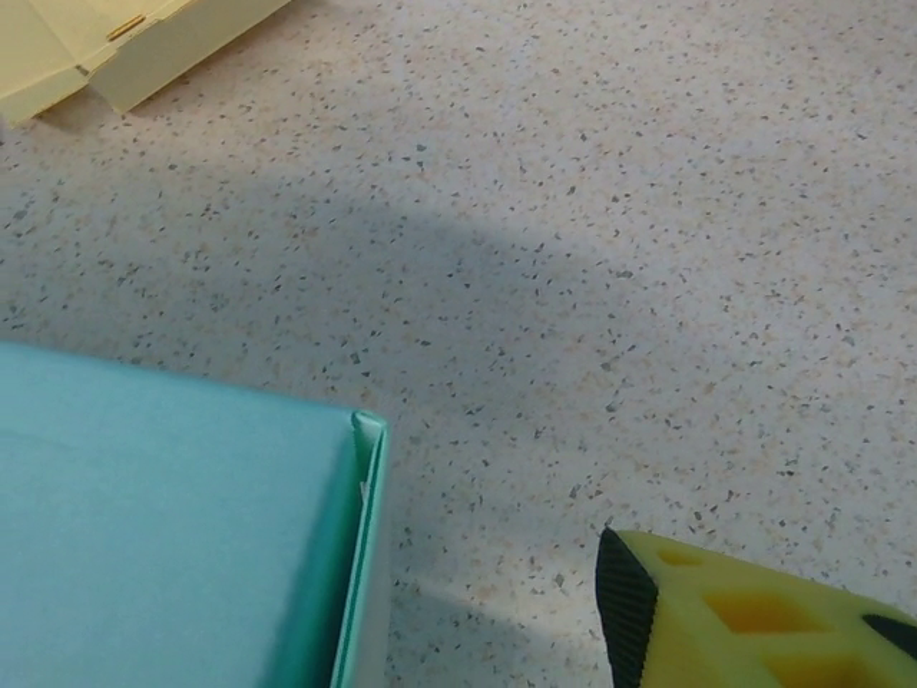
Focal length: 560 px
Aligning the TCP with the box seen at (125, 49) requires a shift to the left.
The forward distance from the fingertips along the approach axis to the box seen at (125, 49) is 0.167 meters.
